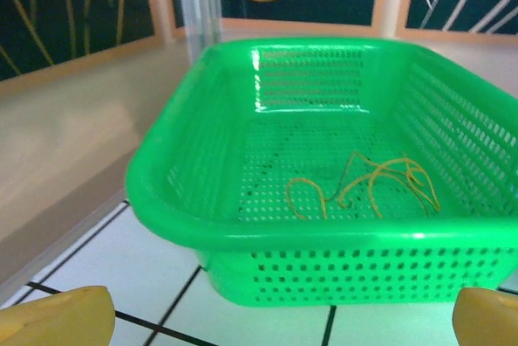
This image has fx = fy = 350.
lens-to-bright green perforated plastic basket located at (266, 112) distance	18.5 inches
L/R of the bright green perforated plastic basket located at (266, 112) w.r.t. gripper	left
